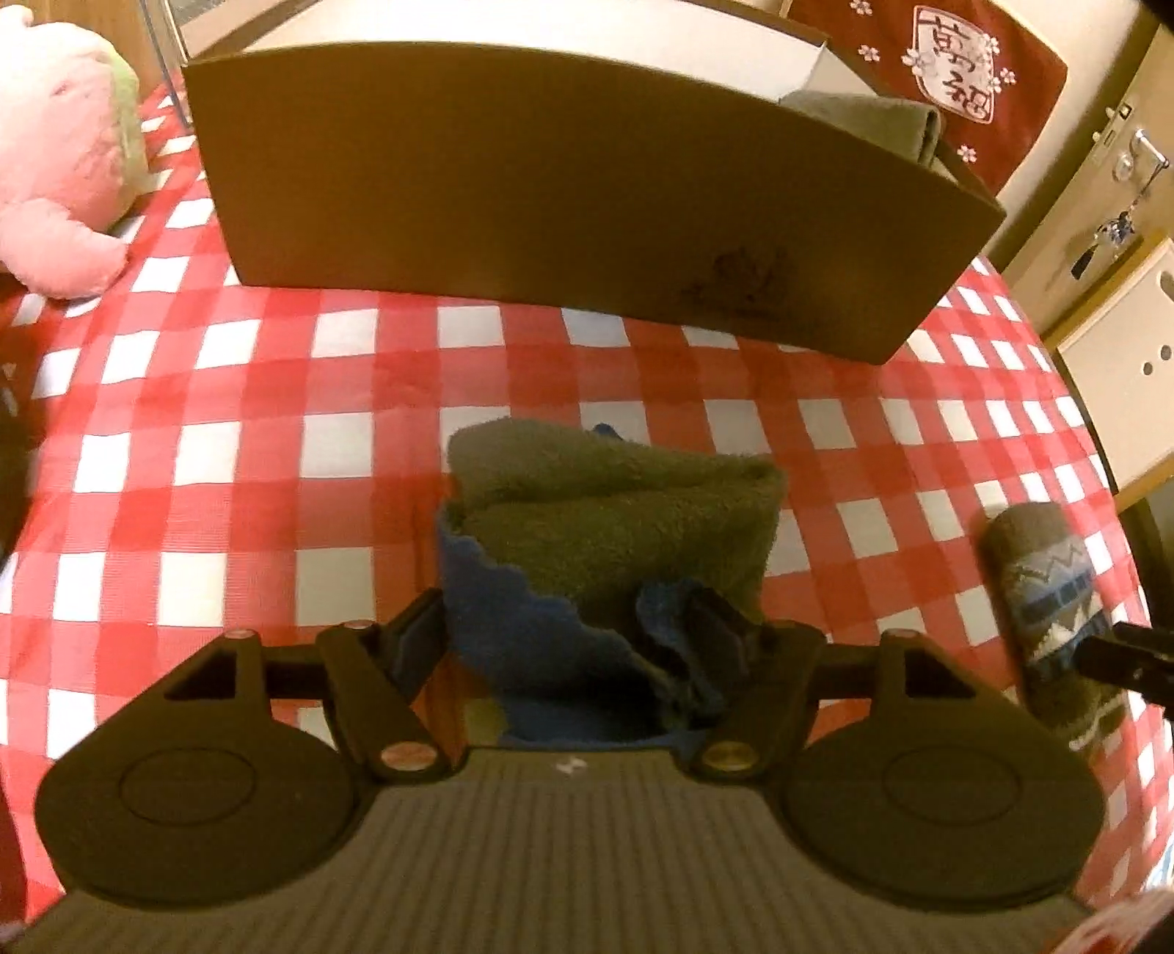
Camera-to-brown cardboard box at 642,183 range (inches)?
approximately 7.1 inches

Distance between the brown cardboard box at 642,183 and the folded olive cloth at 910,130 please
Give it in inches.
approximately 6.7 inches

